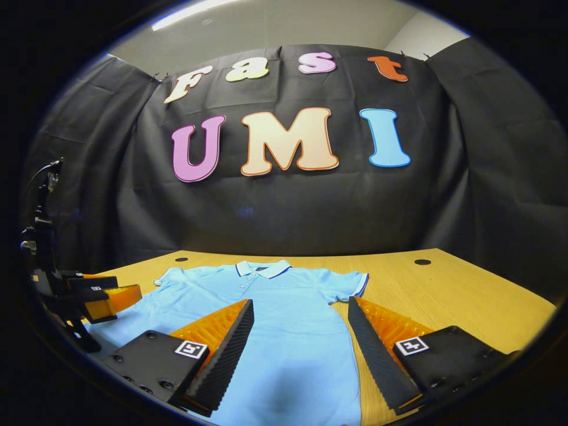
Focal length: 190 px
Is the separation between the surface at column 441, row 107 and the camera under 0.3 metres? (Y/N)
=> N.
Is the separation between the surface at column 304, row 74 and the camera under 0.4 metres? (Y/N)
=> N.
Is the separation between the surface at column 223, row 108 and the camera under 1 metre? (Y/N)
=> Y.
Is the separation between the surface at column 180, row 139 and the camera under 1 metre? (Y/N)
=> Y.
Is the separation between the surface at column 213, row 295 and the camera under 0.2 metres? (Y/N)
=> N.
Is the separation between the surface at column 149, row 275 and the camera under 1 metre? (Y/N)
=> Y.
